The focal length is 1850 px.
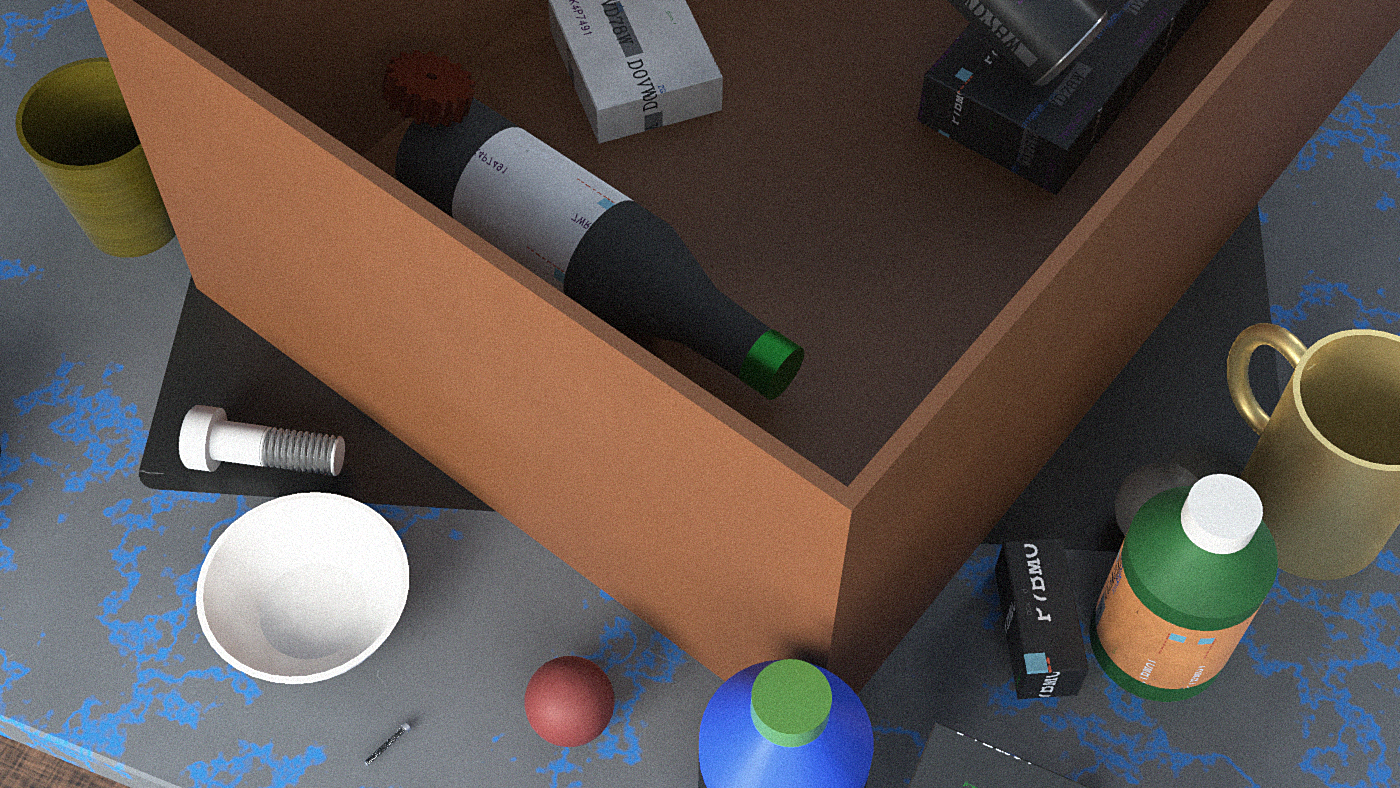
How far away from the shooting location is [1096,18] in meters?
0.94

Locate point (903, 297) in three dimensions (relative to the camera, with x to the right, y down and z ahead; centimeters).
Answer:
(10.5, -5.0, 95.3)

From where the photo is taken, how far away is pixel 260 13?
2.842ft

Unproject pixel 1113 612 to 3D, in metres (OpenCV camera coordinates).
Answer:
(0.182, 0.096, 0.812)

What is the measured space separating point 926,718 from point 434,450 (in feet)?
0.87

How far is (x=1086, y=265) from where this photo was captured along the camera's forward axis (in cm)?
72.8

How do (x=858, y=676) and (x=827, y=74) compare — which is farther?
(x=827, y=74)

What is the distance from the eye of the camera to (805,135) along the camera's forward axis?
1.01 m

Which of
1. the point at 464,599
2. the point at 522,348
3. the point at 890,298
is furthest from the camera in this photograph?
the point at 890,298

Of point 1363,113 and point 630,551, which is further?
point 1363,113

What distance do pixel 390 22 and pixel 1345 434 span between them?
1.704 ft

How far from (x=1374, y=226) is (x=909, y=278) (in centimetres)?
25.4

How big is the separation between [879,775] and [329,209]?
0.34 metres

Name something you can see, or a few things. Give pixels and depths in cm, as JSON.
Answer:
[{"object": "cup", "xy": [93, 133], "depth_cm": 95.9}, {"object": "box", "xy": [1040, 619], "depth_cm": 82.7}]

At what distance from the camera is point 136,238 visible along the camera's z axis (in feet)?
3.13

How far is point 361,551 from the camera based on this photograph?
2.833ft

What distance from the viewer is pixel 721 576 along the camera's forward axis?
0.76 meters

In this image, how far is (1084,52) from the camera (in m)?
0.99
